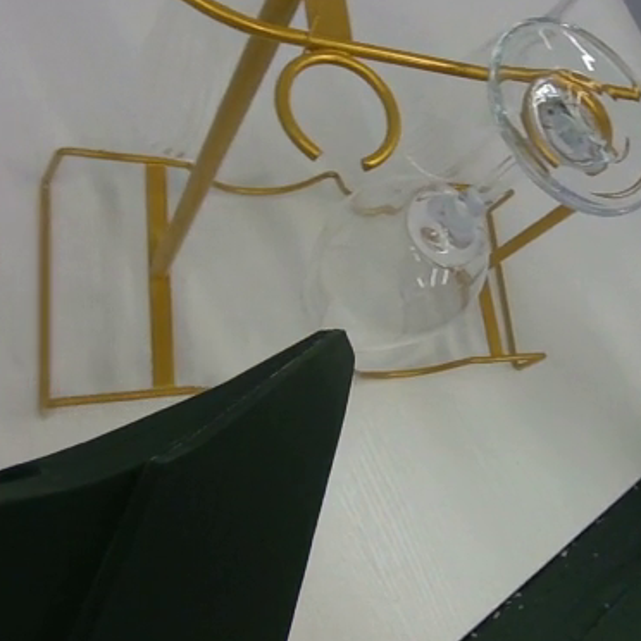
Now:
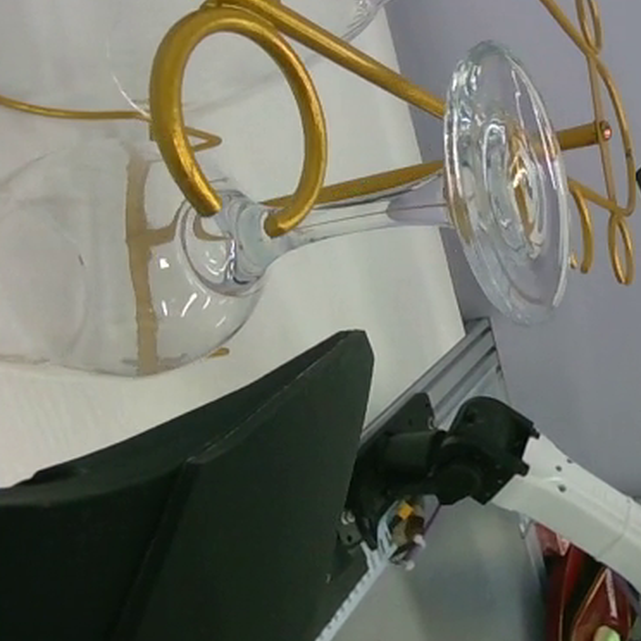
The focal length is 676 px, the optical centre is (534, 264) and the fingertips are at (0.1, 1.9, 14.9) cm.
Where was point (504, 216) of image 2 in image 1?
[571, 146]
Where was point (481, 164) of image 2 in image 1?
[533, 110]
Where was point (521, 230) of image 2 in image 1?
[600, 154]
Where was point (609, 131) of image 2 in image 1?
out of view
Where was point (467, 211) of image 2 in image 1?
[539, 148]
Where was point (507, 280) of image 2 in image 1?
[582, 190]
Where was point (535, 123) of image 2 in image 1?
[582, 64]
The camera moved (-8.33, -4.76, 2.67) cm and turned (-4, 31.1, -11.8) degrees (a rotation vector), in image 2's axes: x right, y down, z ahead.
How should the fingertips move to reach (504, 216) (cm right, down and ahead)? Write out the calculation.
In image 1: (571, 146)
Lens distortion: small
With the camera's turn undone = (571, 146) rotated by (4, -31.1, 11.8) degrees = (210, 48)
Disparity in x = 210 − 504 = -294 px
Pixels from centre = 210 − 534 = -324 px
Depth = (focal length × move right − pixels from centre × move ahead) ÷ disparity = (676 × (-8.33) − (-324) × 2.67) ÷ (-294) = (-5631.08 − (-865.08)) ÷ (-294) = -4766 ÷ (-294) = 16.2 cm
Right of the camera = (x − centre x) × depth ÷ focal length = (504 − 534) × 16.2 ÷ 676 = -0.7 cm
Down from the camera = (y − centre y) × depth ÷ focal length = (216 − 264) × 16.2 ÷ 676 = -1.2 cm
From the fingertips = (right, down, depth) − fingertips = (-0.7, -1.2, 16.2) − (0.1, 1.9, 14.9) = (-0.8, -3.1, 1.3) cm
Between the fingers? no
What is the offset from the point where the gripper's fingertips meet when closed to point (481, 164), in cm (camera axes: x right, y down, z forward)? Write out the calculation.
In image 1: (533, 110)
Lens distortion: small
With the camera's turn undone = (533, 110) rotated by (4, -31.1, 11.8) degrees = (170, -8)
Disparity in x = 170 − 481 = -311 px
Pixels from centre = 170 − 534 = -364 px
Depth = (focal length × move right − pixels from centre × move ahead) ÷ disparity = (676 × (-8.33) − (-364) × 2.67) ÷ (-311) = (-5631.08 − (-971.88)) ÷ (-311) = -4659.2 ÷ (-311) = 15.0 cm
Right of the camera = (x − centre x) × depth ÷ focal length = (481 − 534) × 15.0 ÷ 676 = -1.2 cm
Down from the camera = (y − centre y) × depth ÷ focal length = (164 − 264) × 15.0 ÷ 676 = -2.2 cm
From the fingertips = (right, down, depth) − fingertips = (-1.2, -2.2, 15.0) − (0.1, 1.9, 14.9) = (-1.3, -4.1, 0.1) cm
Between the fingers? no
